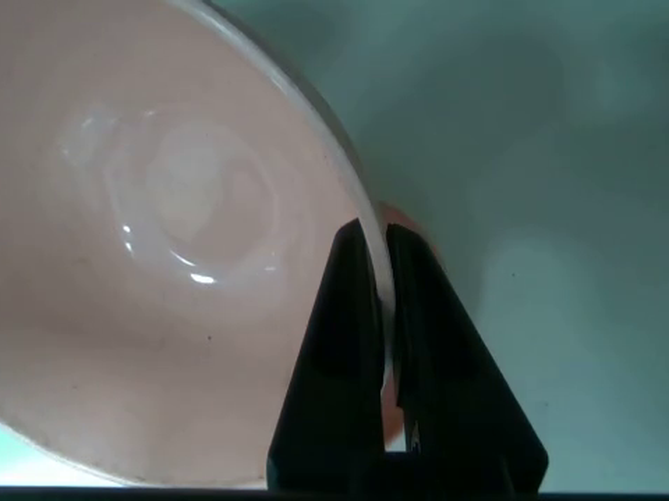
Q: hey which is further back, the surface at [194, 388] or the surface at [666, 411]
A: surface at [666, 411]
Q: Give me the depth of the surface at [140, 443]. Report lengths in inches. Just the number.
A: 6.4
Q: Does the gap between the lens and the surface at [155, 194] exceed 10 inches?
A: no
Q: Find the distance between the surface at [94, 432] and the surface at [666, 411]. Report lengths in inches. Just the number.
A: 9.7
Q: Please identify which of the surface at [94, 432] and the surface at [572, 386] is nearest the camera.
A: surface at [94, 432]
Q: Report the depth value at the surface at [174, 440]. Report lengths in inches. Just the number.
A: 6.3
